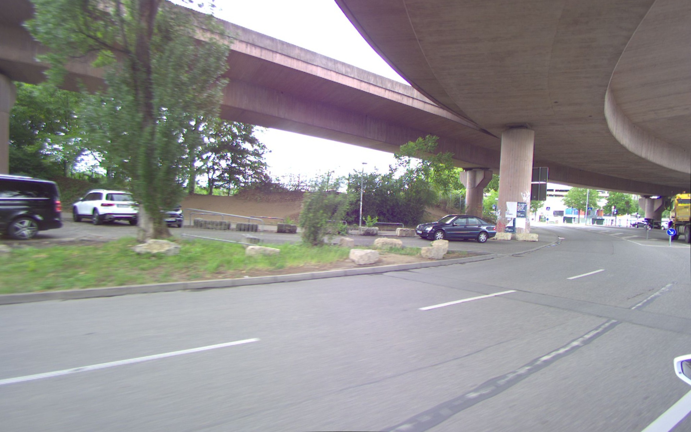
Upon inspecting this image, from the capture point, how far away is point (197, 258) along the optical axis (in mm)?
9480

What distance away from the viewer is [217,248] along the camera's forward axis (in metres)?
10.6

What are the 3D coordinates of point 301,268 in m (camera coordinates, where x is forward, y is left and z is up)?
(9.65, 1.26, -1.29)

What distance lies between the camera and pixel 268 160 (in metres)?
29.1

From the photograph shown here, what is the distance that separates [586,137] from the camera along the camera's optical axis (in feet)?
83.6

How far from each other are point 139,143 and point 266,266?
465 cm

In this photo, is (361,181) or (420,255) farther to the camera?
(361,181)

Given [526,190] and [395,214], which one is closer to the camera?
[526,190]

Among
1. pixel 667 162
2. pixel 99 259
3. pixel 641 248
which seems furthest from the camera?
pixel 667 162

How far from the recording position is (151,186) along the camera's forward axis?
10243mm

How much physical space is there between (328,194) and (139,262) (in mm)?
6246

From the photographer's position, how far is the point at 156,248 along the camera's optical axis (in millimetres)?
9366

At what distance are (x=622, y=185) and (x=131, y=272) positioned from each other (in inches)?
2469

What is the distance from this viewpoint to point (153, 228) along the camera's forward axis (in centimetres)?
1079

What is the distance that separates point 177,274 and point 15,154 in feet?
97.7

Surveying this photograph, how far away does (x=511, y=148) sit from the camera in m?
23.5

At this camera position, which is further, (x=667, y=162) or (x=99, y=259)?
(x=667, y=162)

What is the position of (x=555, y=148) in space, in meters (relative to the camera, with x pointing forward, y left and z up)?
(29.92, -17.53, 5.71)

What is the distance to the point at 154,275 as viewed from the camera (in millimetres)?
7809

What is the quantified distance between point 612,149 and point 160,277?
32.4 m

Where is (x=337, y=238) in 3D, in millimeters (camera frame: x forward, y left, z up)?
(16152, 480, -885)

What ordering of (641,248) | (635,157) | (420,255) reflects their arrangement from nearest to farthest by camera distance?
(420,255)
(641,248)
(635,157)

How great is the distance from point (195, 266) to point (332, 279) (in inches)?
132
